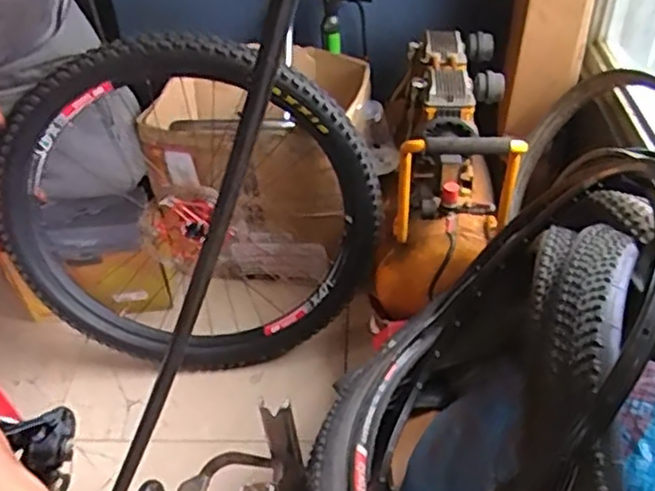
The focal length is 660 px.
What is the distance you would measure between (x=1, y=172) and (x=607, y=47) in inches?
49.99

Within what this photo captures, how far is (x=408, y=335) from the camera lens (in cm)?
125.0

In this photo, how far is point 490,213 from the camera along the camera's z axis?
4.351 ft

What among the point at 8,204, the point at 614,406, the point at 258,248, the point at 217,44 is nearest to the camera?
the point at 614,406

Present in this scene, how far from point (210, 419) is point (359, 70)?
2.830 ft

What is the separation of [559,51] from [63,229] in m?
1.118

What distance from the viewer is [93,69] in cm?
121.0

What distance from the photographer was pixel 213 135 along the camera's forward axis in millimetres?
1352

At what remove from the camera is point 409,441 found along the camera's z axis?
1.199 metres

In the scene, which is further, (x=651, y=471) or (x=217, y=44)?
(x=217, y=44)

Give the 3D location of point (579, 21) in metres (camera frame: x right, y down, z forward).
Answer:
(0.527, -0.469, 1.327)

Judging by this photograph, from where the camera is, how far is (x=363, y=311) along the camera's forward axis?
1565 millimetres

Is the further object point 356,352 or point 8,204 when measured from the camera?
point 356,352

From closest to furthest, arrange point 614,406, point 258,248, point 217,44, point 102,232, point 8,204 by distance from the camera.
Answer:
1. point 614,406
2. point 217,44
3. point 8,204
4. point 102,232
5. point 258,248

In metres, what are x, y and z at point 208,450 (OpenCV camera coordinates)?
(-0.257, 0.452, 1.527)

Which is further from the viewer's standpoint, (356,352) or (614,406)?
(356,352)

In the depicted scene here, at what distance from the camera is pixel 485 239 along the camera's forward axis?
136.0cm

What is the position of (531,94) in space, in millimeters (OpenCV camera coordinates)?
(478, -352, 1500)

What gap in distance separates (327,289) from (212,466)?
0.545 m

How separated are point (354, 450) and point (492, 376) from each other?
27.0 centimetres

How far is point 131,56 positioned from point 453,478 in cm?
87.7

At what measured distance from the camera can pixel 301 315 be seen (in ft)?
4.968

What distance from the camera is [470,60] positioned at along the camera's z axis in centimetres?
143.4
